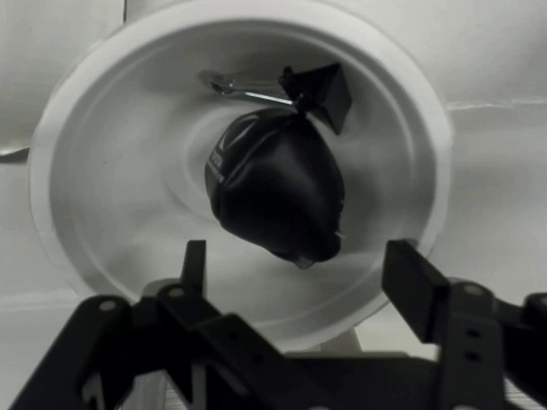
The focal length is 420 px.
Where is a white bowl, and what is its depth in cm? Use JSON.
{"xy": [133, 123], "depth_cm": 17.0}
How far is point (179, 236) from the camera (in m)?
0.21
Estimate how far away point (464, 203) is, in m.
0.21
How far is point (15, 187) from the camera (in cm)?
20.9
